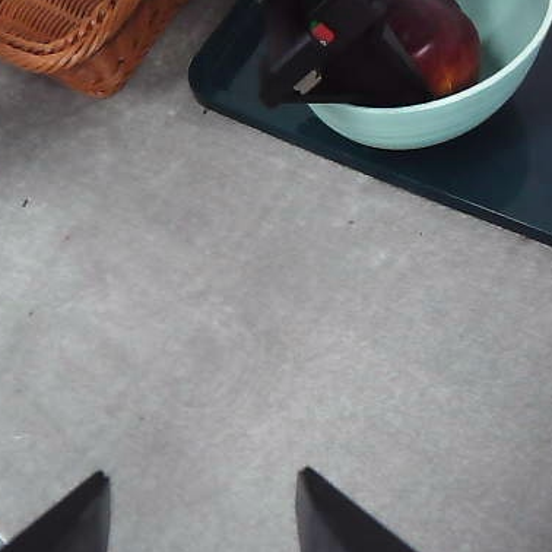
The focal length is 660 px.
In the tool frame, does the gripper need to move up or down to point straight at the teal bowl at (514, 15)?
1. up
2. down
1
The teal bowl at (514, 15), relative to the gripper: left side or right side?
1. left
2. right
2
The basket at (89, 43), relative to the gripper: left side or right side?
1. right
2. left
2
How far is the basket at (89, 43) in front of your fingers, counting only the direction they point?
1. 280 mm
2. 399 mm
1
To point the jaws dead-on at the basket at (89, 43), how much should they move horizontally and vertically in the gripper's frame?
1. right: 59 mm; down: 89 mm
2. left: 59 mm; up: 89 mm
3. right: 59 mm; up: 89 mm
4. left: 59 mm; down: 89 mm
2
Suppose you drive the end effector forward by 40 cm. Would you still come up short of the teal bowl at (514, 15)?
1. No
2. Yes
1
